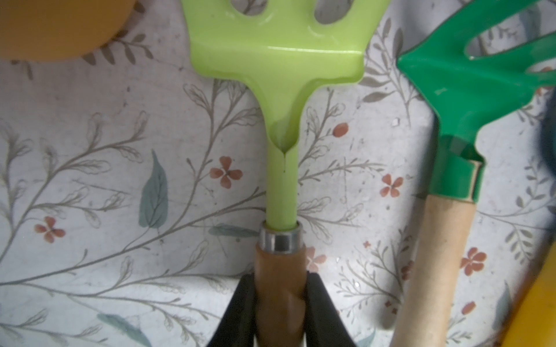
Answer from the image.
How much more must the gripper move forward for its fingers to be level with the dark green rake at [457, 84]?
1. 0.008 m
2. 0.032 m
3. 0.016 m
2. 0.032 m
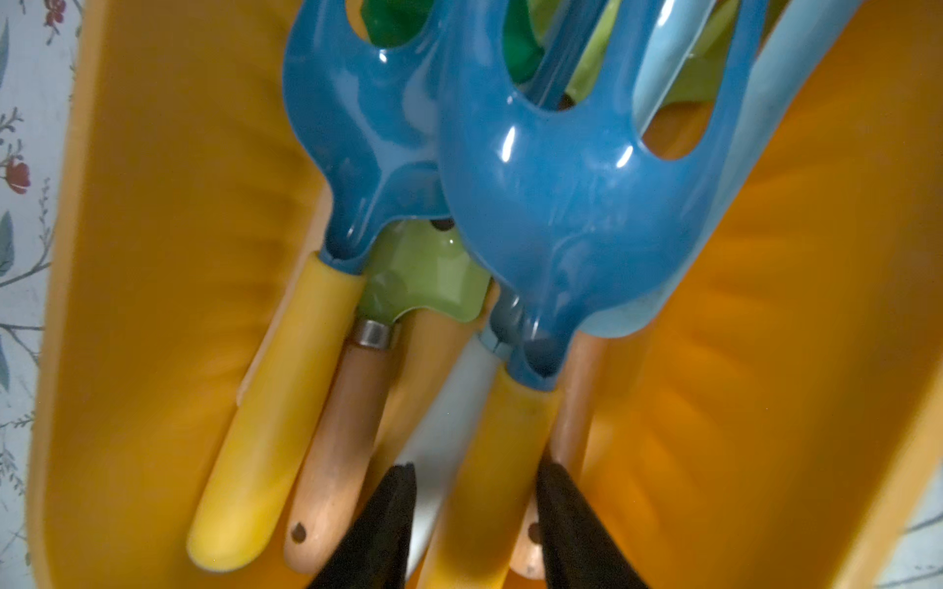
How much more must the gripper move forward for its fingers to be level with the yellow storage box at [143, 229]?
0.019 m
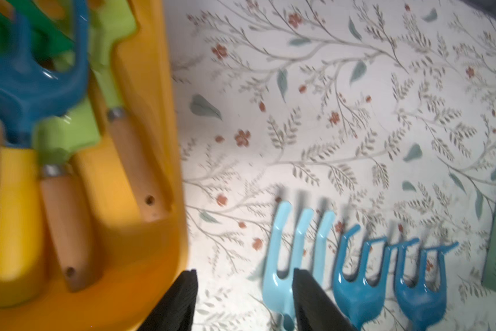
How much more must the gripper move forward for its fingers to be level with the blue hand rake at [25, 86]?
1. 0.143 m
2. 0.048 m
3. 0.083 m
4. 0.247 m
3. 0.083 m
